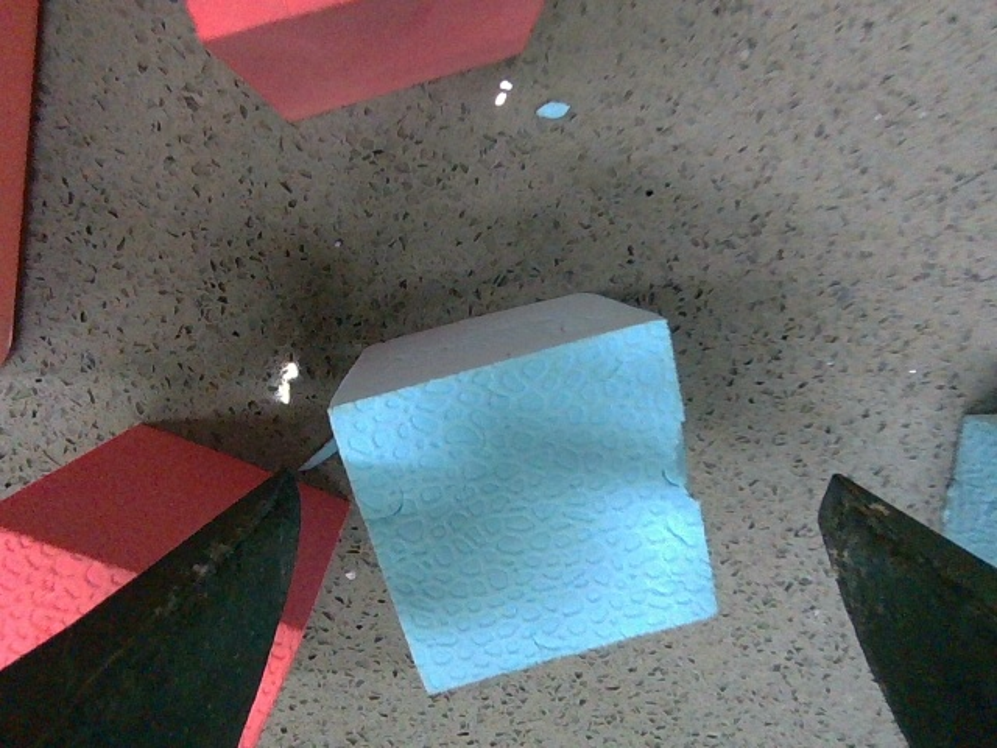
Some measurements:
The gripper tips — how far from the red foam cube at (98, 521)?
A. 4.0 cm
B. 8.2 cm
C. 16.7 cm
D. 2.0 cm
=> B
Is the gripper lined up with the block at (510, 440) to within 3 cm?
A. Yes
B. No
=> A
